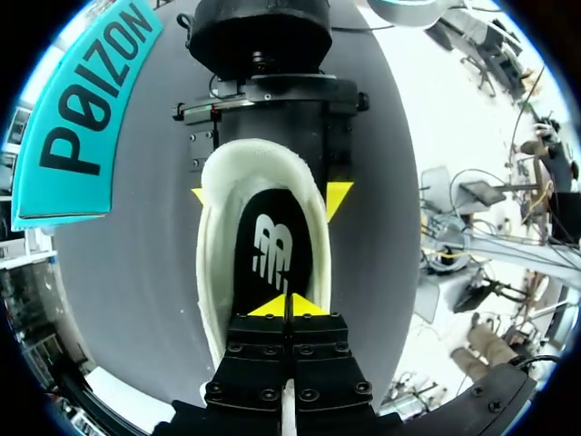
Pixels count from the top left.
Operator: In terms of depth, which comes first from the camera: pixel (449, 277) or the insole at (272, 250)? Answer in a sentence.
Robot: It looks like the insole at (272, 250) is nearer.
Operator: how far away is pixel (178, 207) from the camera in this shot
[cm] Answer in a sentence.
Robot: Its depth is about 17.7 cm.
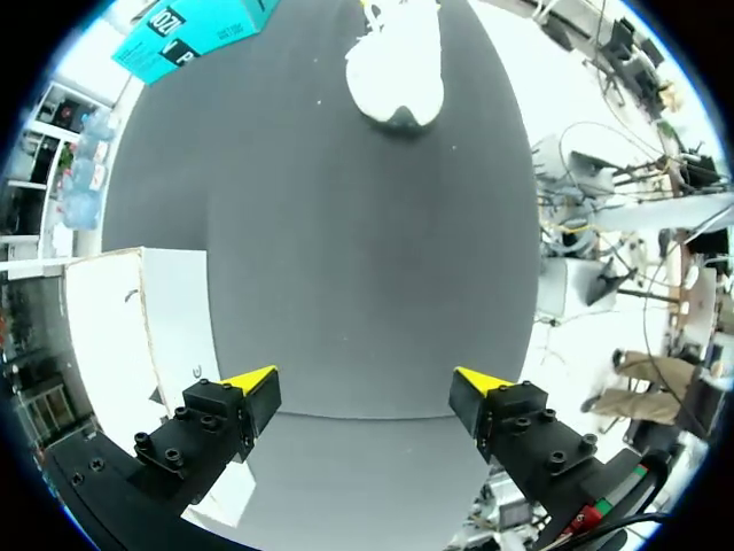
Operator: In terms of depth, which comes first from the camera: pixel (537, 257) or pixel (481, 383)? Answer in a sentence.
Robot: It looks like pixel (481, 383) is nearer.
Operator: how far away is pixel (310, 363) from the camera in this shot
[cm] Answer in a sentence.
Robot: Its depth is about 24.5 cm.
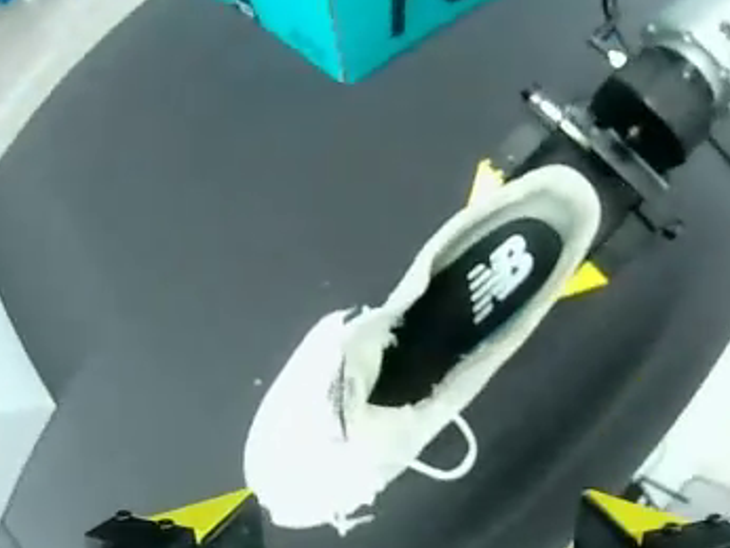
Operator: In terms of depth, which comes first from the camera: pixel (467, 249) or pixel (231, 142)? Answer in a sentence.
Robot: It looks like pixel (467, 249) is nearer.
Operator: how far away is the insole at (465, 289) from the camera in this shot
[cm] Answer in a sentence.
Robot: Its depth is about 28.7 cm.
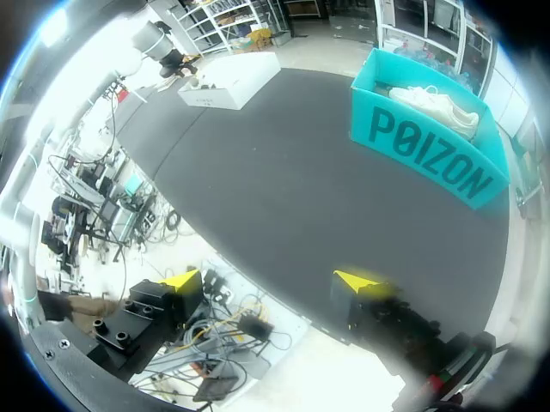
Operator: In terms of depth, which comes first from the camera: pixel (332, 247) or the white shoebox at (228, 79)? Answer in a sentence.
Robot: It looks like pixel (332, 247) is nearer.
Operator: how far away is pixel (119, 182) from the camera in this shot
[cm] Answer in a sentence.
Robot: Its depth is about 225.5 cm.
